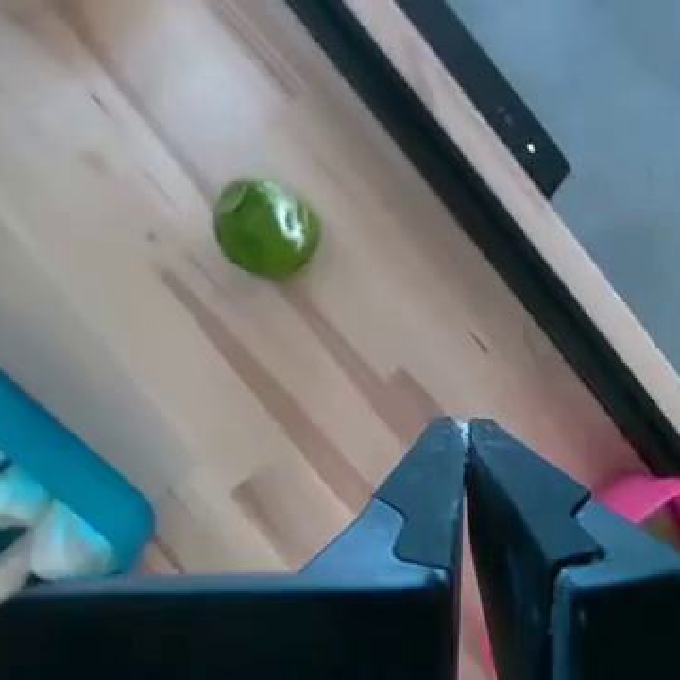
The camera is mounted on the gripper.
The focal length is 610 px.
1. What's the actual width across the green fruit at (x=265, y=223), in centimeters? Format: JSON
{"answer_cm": 4.9}
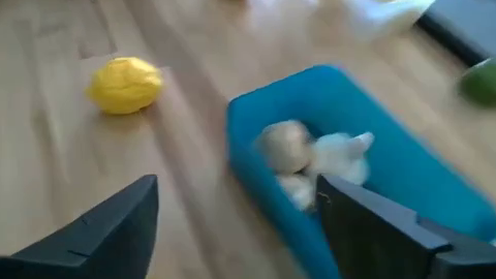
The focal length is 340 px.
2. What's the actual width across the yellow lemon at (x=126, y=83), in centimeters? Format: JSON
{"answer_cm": 6.7}
